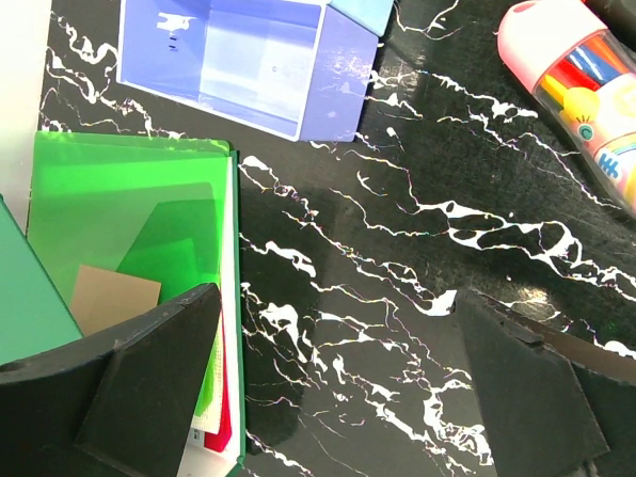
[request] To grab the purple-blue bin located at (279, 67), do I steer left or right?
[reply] Left
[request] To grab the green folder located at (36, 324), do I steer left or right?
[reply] Left
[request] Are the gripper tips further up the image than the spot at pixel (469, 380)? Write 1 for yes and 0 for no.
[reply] 1
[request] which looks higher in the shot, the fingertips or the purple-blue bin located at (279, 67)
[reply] The purple-blue bin located at (279, 67)
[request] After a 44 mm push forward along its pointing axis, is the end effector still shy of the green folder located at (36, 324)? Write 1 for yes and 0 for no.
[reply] 0
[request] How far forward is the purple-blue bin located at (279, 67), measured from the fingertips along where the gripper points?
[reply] Approximately 22.5 cm
